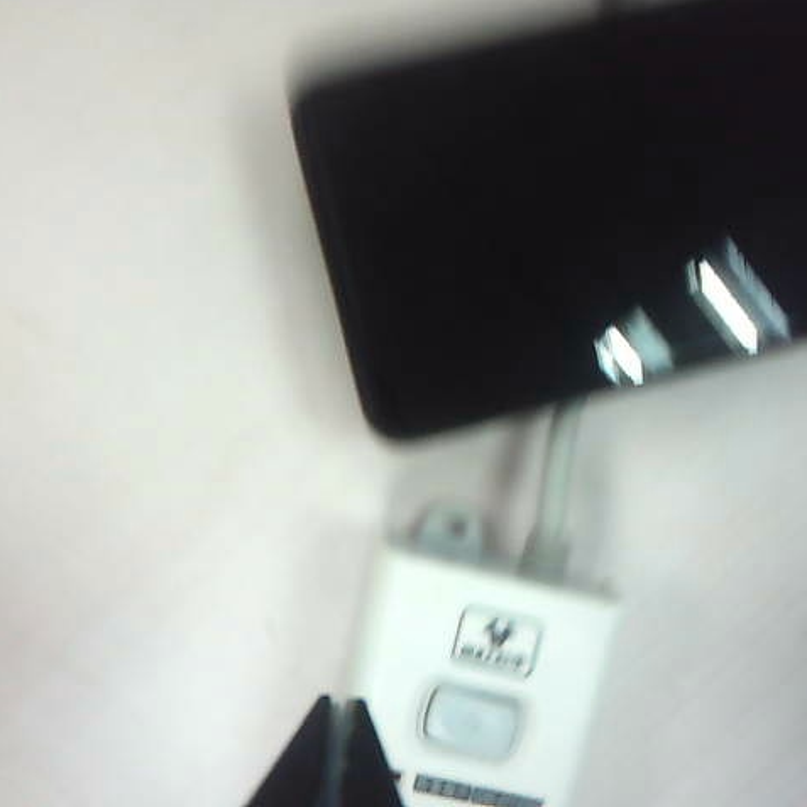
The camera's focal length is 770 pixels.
What is the true length of the button at pixel 466,721, not its size in pixels? (in metres)
Answer: 0.020 m
At what distance from the camera does the button at pixel 466,721 appear?
(A) 0.089 m
(B) 0.170 m
Answer: (B) 0.170 m
how wide would u say the button at pixel 466,721 is
(A) 0.030 m
(B) 0.014 m
(C) 0.063 m
Answer: (B) 0.014 m
Depth of the black phone from the viewer?
(A) 0.167 m
(B) 0.256 m
Answer: (A) 0.167 m
